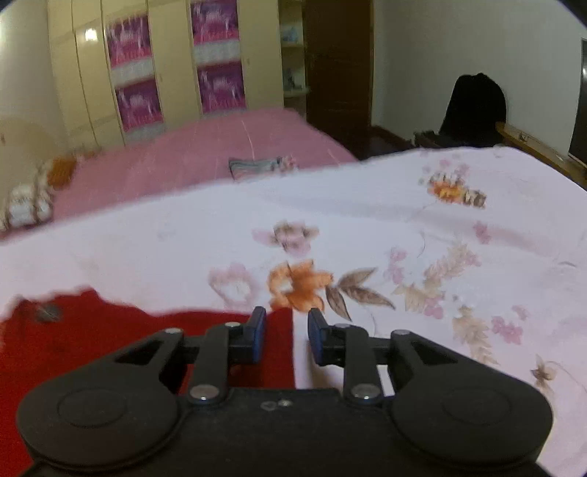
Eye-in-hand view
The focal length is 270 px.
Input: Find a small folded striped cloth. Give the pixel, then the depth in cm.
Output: <256, 167>, 93.0 centimeters
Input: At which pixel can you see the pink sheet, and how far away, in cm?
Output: <205, 150>, 113.1 centimeters
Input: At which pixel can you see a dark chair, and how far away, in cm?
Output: <473, 110>, 146.1 centimeters
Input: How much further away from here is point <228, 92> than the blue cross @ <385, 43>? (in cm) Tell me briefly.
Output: I don't see a blue cross.
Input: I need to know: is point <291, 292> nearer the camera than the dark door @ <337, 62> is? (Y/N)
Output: Y
